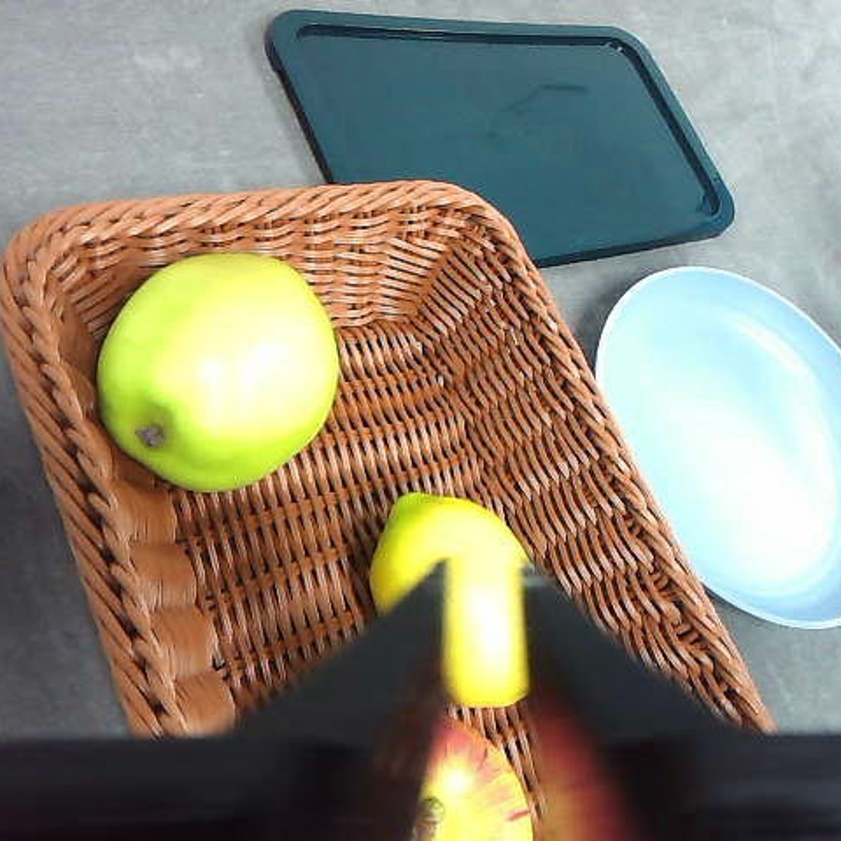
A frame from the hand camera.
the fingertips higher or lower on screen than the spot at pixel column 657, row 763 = higher
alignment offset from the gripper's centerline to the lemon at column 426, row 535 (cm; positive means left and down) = +2.0, +5.8
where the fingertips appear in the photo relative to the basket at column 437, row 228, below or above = below
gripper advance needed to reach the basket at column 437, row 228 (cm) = 23.2
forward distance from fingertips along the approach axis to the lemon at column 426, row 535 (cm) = 12.3
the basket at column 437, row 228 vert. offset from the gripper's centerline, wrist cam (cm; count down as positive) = -3.0
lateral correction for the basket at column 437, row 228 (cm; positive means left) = +2.0
